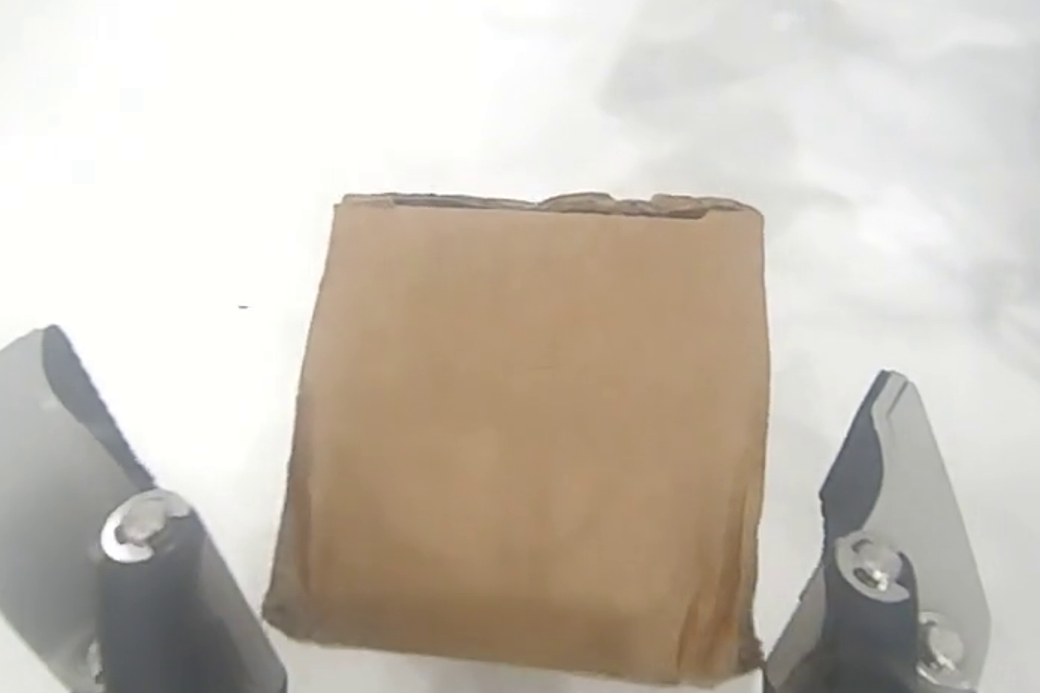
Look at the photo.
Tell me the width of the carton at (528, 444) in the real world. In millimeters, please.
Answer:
Probably around 79 millimeters.
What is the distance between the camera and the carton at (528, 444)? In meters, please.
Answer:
0.118 meters or so.
